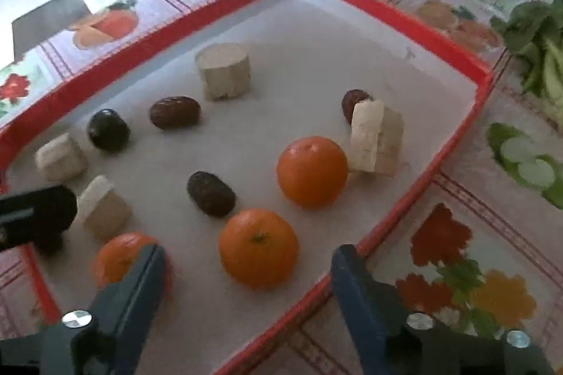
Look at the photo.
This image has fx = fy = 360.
Q: Find the distance between the red-rimmed tray at <316, 39> and the camera.
A: 10.3 inches
Q: teleop here, will the orange at <312, 169> fit between the pads at 3 inches open?
A: yep
Q: Need depth of the orange at <312, 169> from the camera.
A: 6.4 inches
